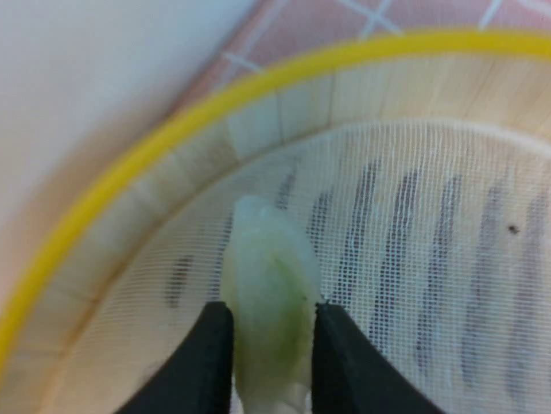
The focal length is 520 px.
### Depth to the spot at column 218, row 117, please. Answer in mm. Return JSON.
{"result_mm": 149}

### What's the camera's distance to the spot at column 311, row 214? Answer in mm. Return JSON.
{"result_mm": 177}

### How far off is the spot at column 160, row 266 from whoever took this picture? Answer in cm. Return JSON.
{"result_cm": 16.2}

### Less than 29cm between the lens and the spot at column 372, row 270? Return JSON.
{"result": true}

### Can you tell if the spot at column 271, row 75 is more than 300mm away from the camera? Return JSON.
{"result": false}

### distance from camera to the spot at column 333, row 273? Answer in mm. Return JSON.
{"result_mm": 173}

